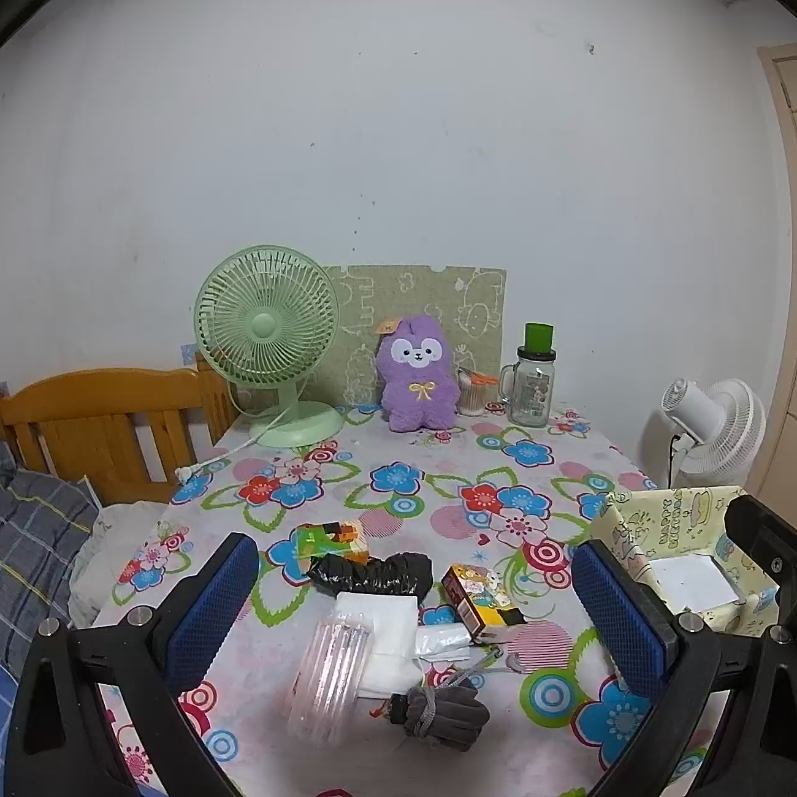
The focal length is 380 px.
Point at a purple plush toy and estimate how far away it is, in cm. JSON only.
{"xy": [417, 381], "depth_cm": 64.7}
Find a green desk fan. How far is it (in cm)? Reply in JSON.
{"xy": [268, 331], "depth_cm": 48.4}
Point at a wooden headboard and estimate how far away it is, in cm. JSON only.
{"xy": [103, 417], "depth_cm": 68.5}
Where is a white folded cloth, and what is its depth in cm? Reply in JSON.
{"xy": [382, 620], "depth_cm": 27.1}
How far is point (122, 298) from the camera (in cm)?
62.0
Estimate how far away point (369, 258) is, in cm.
67.1
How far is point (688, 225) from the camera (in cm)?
66.1
